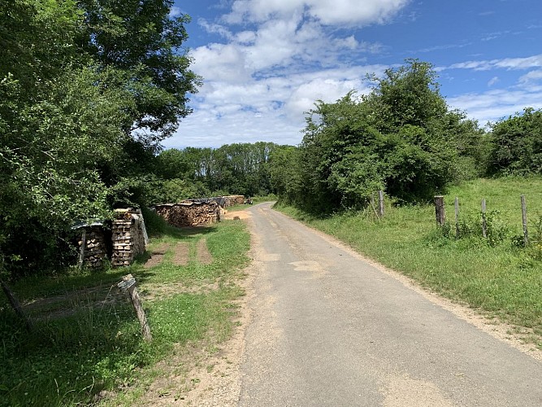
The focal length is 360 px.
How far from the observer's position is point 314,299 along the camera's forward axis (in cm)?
707

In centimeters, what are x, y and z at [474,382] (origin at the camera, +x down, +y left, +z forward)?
(186, -212, 379)

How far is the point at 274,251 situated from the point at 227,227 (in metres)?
11.5

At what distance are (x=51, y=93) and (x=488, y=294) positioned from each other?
880 centimetres

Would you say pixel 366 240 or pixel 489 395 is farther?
pixel 366 240

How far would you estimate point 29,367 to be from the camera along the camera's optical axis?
177 inches

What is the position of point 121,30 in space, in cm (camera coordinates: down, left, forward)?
(-783, 678, 1648)

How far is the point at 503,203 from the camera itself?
18531 millimetres

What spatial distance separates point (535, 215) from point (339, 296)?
36.6 ft

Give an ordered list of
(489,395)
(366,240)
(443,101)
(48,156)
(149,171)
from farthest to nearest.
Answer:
1. (443,101)
2. (149,171)
3. (366,240)
4. (48,156)
5. (489,395)

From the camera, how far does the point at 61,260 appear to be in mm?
11062

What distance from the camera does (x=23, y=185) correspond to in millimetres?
5074

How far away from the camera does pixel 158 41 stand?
1977cm

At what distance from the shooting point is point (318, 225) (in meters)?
20.8

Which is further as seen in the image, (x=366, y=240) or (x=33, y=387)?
(x=366, y=240)

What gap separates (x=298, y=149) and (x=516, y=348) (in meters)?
27.7

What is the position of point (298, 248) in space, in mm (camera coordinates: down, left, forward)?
(1688, -1034, 13617)

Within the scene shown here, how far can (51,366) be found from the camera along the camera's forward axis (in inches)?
176

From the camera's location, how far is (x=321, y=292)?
753 cm

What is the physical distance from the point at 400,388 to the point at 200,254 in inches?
427

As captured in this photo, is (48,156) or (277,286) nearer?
(48,156)

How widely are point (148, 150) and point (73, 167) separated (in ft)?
47.8

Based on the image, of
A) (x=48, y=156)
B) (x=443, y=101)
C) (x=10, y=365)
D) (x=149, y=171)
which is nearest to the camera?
(x=10, y=365)
